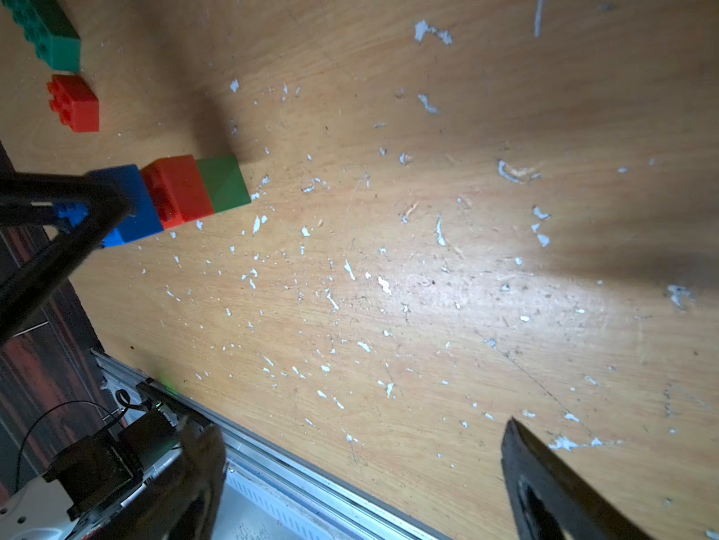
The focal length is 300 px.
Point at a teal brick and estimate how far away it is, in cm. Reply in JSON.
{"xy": [48, 32], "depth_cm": 24.0}
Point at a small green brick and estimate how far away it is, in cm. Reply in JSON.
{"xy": [224, 183], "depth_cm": 19.4}
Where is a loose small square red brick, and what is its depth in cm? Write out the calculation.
Location: (75, 102)
Endpoints: (49, 103), (99, 103)
Apparent size = 99 − 49 = 50 px
True size ≈ 4.4 cm
Depth = focal length × true size / apparent size = 300 × 4.4 / 50 = 26.4 cm
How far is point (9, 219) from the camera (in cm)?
11.5
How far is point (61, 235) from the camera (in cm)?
11.3
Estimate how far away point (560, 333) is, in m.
0.134
